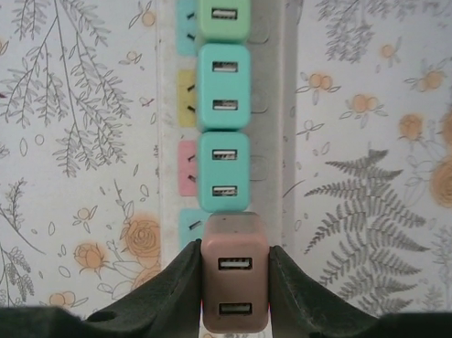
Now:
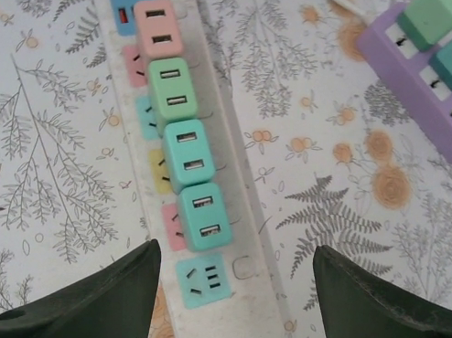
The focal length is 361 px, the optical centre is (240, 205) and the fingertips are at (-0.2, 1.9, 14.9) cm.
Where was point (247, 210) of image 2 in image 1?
[277, 169]
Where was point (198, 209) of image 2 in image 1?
[217, 162]
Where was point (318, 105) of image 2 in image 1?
[401, 59]
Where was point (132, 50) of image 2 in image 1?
out of view
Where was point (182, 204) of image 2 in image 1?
[200, 150]
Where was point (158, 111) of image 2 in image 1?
[199, 23]
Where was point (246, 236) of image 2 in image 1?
[267, 199]
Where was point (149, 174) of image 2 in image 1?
[174, 98]
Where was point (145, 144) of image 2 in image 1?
[176, 60]
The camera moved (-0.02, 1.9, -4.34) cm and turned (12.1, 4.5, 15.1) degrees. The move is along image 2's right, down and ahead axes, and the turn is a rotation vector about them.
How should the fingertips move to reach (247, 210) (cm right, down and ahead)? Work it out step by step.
In image 1: (277, 169)
Lens distortion: small
With the camera's turn undone = (277, 169) rotated by (-12.1, -4.5, -15.1) degrees = (248, 240)
Shift in y = 240 - 210 = 30 px
Pixels from centre = 240 - 205 = 35 px
Depth = (focal length · move down - pixels from centre · move ahead) / shift = (361 · 1.9 - 35 · (-4.34)) / 30 = (685.9 - (-151.9)) / 30 = 837.8 / 30 = 27.9 cm
Right of the camera = (x - centre x) · depth / focal length = (247 - 240) · 27.9 / 361 = 0.5 cm
Down from the camera = (y - centre y) · depth / focal length = (210 - 205) · 27.9 / 361 = 0.4 cm
Offset = (right, down, depth) - fingertips = (0.5, 0.4, 27.9) - (-0.2, 1.9, 14.9) = (0.7, -1.5, 13.0) cm
Between the fingers? no
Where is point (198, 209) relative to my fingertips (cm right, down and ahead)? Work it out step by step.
In image 1: (217, 162)
Lens distortion: small
With the camera's turn undone = (217, 162) rotated by (-12.1, -4.5, -15.1) degrees = (188, 249)
Shift in y = 249 - 209 = 40 px
Pixels from centre = 249 - 205 = 44 px
Depth = (focal length · move down - pixels from centre · move ahead) / shift = (361 · 1.9 - 44 · (-4.34)) / 40 = (685.9 - (-190.96)) / 40 = 876.86 / 40 = 21.9 cm
Right of the camera = (x - centre x) · depth / focal length = (198 - 240) · 21.9 / 361 = -2.5 cm
Down from the camera = (y - centre y) · depth / focal length = (209 - 205) · 21.9 / 361 = 0.2 cm
Offset = (right, down, depth) - fingertips = (-2.5, 0.2, 21.9) - (-0.2, 1.9, 14.9) = (-2.3, -1.7, 7.0) cm
Between the fingers? no
